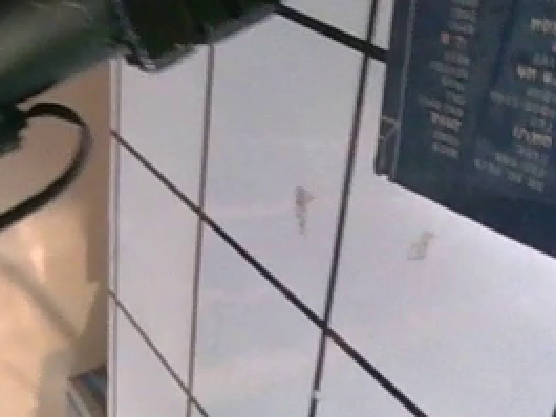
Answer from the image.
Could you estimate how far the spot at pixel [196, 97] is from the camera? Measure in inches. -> The camera is 14.1 inches from the spot at pixel [196, 97].
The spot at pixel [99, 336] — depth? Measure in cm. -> Looks like 59.9 centimetres.
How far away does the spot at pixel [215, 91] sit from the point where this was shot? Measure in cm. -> Looks like 34.2 centimetres.
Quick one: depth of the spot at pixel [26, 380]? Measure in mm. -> The camera is 586 millimetres from the spot at pixel [26, 380].
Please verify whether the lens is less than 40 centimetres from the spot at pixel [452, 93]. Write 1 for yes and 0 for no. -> 1
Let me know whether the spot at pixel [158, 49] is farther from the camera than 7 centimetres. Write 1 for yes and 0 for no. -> 1
